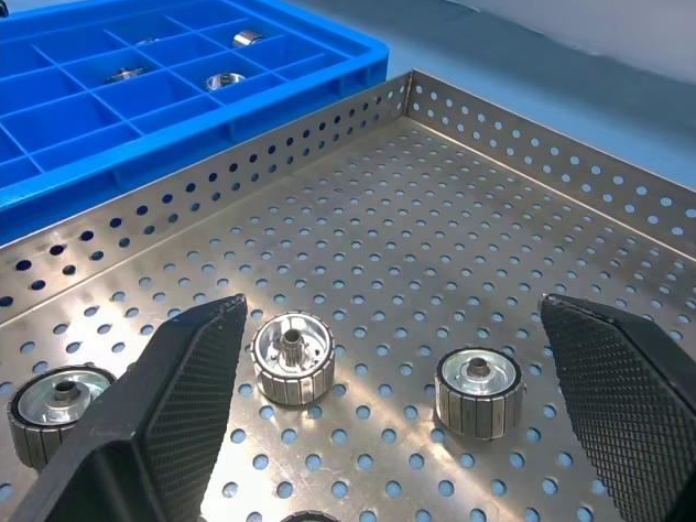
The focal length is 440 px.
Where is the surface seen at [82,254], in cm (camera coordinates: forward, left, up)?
(23.6, 14.6, 0.3)

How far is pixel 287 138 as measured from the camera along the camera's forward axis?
1.014 ft

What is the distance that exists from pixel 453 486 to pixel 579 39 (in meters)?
0.545

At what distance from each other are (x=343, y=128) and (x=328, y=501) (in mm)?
268

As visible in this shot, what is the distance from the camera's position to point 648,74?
0.471m

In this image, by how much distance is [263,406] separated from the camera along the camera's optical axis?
202 millimetres

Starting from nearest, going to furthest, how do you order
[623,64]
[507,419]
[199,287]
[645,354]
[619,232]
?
1. [645,354]
2. [507,419]
3. [199,287]
4. [619,232]
5. [623,64]

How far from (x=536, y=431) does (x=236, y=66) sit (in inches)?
13.92

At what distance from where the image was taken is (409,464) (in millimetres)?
187

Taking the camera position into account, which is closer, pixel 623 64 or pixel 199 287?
pixel 199 287

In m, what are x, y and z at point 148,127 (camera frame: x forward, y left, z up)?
(0.297, 0.138, 0.093)

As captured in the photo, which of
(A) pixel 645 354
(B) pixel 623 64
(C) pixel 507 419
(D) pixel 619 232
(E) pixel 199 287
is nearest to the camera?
(A) pixel 645 354

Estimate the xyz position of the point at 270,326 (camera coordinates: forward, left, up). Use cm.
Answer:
(20.2, 3.6, -3.0)

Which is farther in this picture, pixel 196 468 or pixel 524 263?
pixel 524 263

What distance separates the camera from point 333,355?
0.198 metres

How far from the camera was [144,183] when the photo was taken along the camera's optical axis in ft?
0.823

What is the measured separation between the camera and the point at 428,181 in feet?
1.106

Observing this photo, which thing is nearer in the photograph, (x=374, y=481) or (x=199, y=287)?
(x=374, y=481)

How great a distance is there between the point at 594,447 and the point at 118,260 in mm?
254

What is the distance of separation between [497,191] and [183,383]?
31.0 centimetres

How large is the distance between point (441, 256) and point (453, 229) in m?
0.029

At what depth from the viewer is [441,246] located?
288 millimetres

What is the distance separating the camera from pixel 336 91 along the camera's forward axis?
335 millimetres
